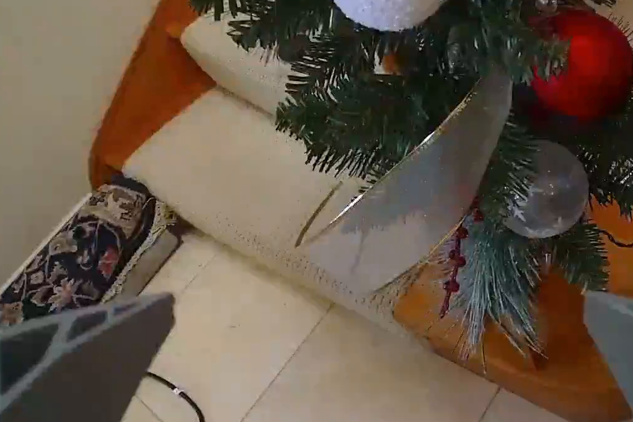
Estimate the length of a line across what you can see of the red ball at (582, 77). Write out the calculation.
Physical size ≈ 6.8 cm
Edge pixels: (575, 117), (594, 12)
Size in the image = sqrt((594 - 575)^2 + (117 - 12)^2) = 107 px
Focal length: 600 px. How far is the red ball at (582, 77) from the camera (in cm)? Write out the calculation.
Distance from the camera = focal length * physical size / size in the image = 600 * 6.8 / 107 = 38.1 cm
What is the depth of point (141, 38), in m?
1.67
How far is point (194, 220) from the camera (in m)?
1.47
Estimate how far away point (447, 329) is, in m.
1.00
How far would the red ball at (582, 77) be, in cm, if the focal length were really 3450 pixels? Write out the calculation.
Distance from the camera = focal length * physical size / size in the image = 3450 * 6.8 / 107 = 219.3 cm
